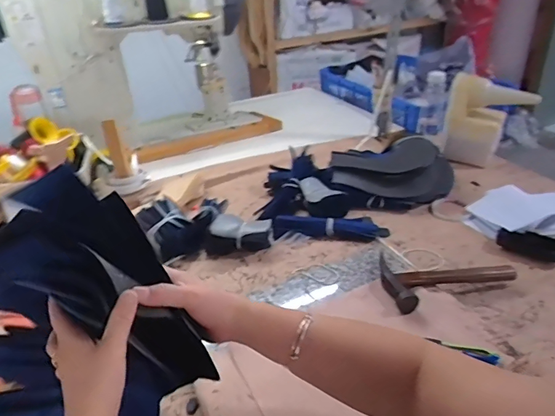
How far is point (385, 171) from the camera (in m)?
0.92
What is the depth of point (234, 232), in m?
0.79
